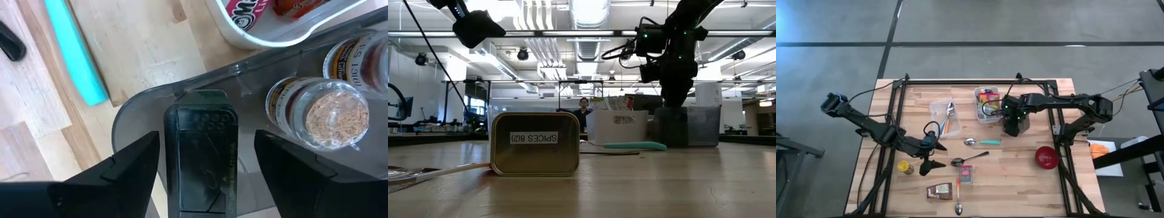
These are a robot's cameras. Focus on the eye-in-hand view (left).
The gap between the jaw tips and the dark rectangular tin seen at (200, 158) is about 2.7 cm.
